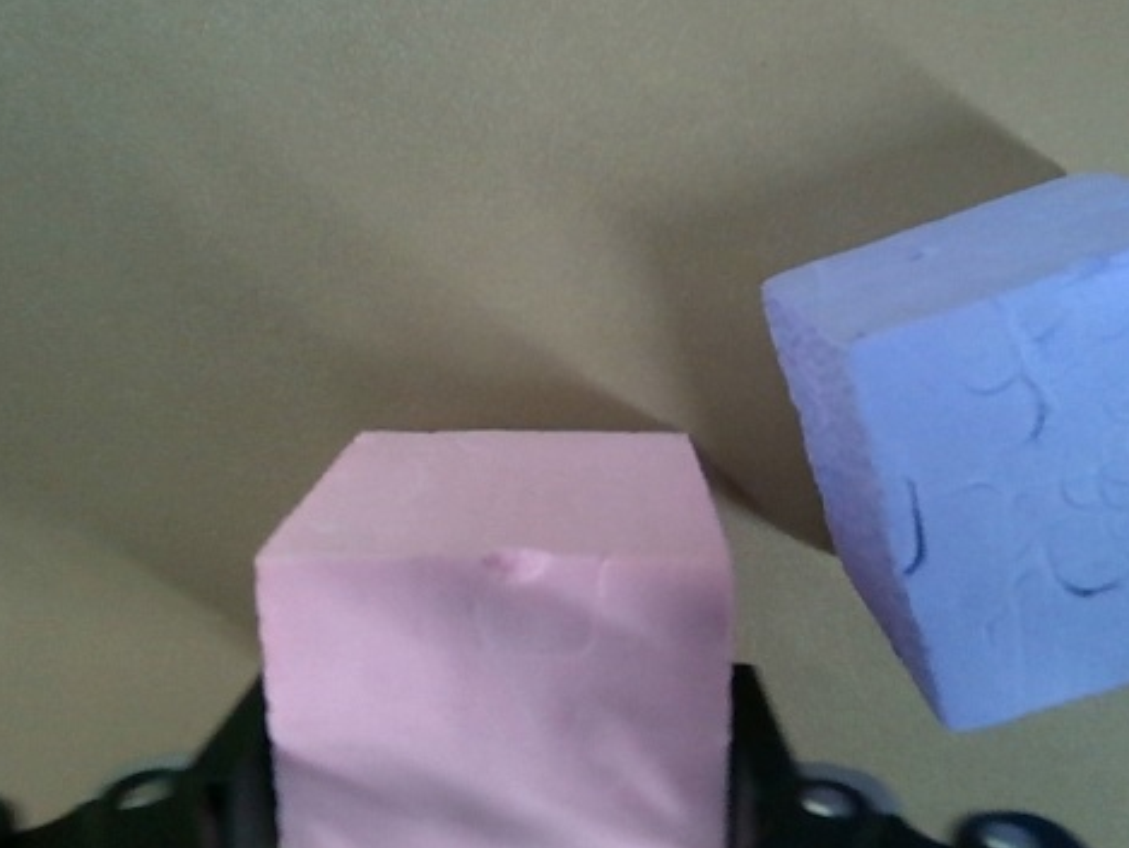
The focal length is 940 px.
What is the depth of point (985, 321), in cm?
11.2
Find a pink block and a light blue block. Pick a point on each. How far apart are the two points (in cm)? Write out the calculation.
Pink block: pixel (497, 605), depth ≈ 12.0 cm
Light blue block: pixel (1062, 389), depth ≈ 11.4 cm
Offset across the image ≈ 7.5 cm
Depth offset = 12.0 - 11.4 = 0.6 cm
Distance = √(offset across the image² + depth offset²) = √(7.5² + 0.6²) = 7.5 cm
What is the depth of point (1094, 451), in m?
0.115
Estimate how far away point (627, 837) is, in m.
0.127
